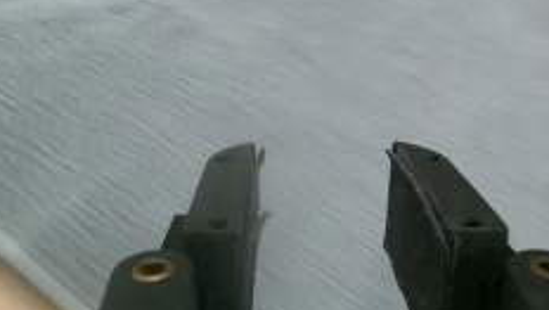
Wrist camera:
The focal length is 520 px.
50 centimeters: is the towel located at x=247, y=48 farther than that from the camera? no
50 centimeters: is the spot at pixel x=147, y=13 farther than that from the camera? no
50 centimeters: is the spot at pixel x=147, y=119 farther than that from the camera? no
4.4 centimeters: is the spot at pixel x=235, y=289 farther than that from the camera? yes
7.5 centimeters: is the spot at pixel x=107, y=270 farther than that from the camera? yes
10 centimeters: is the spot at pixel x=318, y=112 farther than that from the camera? yes
